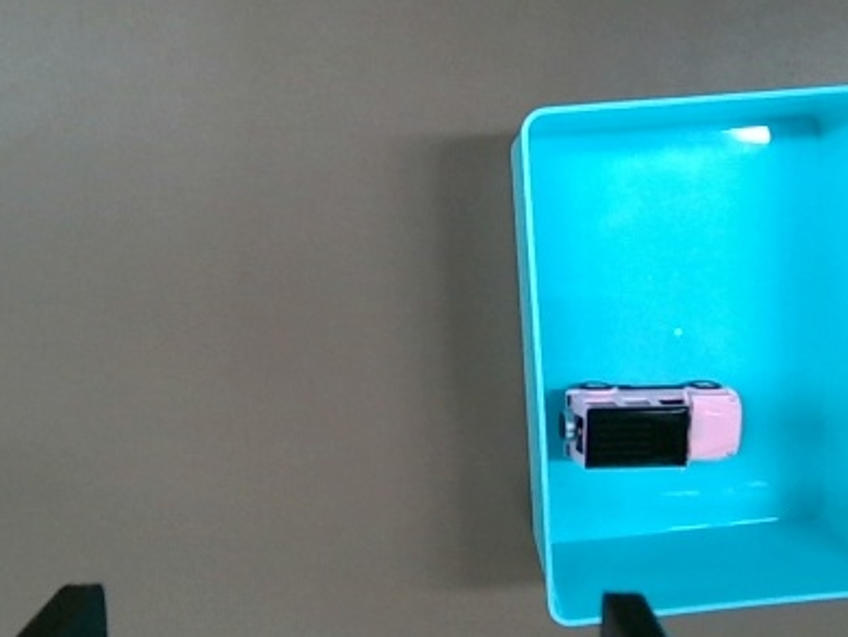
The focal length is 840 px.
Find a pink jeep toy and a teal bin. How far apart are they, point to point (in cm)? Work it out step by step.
Pink jeep toy: at (679, 425), depth ≈ 56.6 cm
Teal bin: at (731, 240), depth ≈ 60.1 cm
Offset across the image ≈ 13.6 cm
Depth offset = 60.1 − 56.6 = 3.5 cm
Total distance = √(offset across the image² + depth offset²) = √(13.6² + 3.5²) = 14.0 cm
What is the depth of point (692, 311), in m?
0.606
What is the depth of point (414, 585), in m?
0.626
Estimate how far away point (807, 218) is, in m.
0.596
